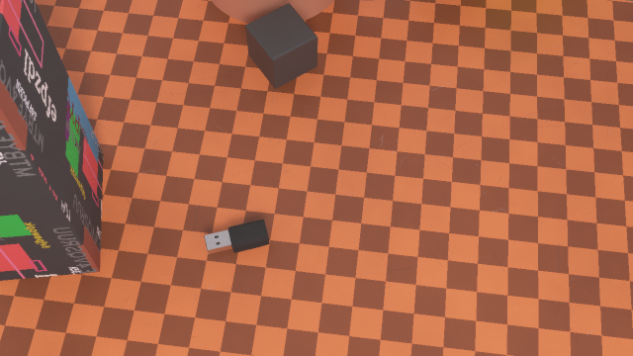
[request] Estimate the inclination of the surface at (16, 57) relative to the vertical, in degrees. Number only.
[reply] 0
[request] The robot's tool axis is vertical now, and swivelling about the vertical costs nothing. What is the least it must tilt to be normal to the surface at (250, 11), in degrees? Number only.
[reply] 89
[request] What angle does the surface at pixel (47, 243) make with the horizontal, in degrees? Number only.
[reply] 90
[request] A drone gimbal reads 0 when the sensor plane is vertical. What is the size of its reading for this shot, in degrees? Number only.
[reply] 62
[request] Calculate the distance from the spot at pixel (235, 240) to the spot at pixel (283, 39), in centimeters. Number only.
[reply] 11.0
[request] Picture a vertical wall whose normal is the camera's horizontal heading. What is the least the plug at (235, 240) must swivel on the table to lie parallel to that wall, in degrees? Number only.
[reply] 15
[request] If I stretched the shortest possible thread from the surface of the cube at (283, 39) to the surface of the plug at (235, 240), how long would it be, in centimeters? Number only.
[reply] 8.1
